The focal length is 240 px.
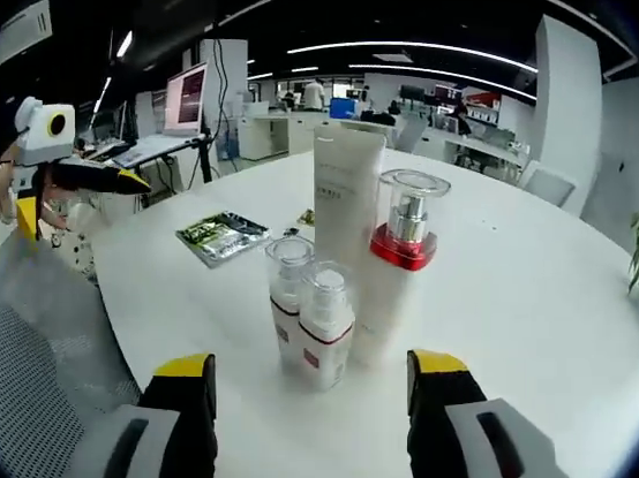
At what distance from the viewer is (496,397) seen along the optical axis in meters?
0.151

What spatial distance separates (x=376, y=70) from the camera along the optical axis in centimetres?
463.7

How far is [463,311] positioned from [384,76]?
606.4 centimetres

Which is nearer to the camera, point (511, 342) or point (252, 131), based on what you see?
point (511, 342)

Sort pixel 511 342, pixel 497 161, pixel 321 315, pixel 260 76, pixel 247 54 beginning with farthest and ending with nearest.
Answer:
pixel 260 76 → pixel 247 54 → pixel 497 161 → pixel 511 342 → pixel 321 315

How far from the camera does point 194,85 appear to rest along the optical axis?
1.912ft

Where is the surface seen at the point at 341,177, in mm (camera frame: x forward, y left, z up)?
(156, -15, 40)

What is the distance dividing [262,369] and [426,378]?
0.166 meters

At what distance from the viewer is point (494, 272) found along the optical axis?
31.4 cm

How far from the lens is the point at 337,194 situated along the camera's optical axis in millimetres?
162

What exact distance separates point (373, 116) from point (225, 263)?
2675 millimetres

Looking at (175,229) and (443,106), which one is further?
(443,106)

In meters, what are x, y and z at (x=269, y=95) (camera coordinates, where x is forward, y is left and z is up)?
(5.009, 1.159, 3.451)

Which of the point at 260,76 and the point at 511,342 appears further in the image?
the point at 260,76

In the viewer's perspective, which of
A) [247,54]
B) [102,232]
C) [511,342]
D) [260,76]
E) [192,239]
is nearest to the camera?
[511,342]

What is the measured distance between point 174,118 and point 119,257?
614 millimetres

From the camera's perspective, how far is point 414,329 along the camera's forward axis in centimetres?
23.6

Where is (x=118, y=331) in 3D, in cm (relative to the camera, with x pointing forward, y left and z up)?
(20.8, 24.7, -11.1)

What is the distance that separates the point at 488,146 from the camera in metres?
2.297

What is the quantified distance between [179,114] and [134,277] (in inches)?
25.59

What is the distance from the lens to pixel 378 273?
0.151m

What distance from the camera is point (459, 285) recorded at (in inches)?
11.56

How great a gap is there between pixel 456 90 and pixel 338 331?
17.893ft
